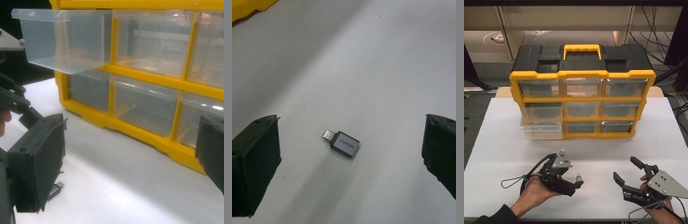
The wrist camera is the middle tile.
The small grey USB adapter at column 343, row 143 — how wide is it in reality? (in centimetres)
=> 1.4 centimetres
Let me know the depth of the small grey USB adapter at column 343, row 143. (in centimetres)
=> 15.3 centimetres
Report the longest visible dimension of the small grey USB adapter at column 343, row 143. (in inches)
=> 1.1 inches
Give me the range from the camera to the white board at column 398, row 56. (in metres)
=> 0.206 metres
